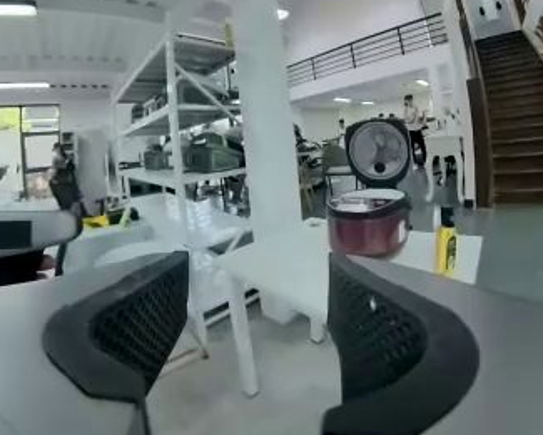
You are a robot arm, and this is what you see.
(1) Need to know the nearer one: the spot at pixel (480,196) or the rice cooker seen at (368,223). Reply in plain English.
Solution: Out of the spot at pixel (480,196) and the rice cooker seen at (368,223), closest to the camera is the rice cooker seen at (368,223).
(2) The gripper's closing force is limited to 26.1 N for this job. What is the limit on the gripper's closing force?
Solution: The closing force is limited to 26.1 N.
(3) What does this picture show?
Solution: A gripper's two black fingers face a white table with a dark red rice cooker and a yellow bottle, in a large indoor workspace with shelves, a staircase and people in the background.
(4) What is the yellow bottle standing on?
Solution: It is standing on a white table.
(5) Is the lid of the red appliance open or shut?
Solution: Open
